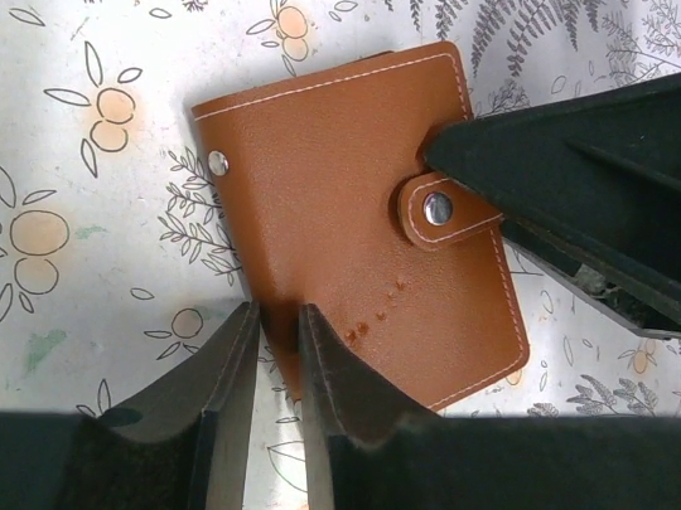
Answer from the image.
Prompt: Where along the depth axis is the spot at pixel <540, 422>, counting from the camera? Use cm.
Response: 3

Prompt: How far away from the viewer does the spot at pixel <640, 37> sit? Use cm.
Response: 27

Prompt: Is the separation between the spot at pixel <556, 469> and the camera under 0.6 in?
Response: No

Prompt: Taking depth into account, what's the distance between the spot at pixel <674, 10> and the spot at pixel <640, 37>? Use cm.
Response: 4

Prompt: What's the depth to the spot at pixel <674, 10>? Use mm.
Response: 293

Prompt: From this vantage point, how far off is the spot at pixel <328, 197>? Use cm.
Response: 15

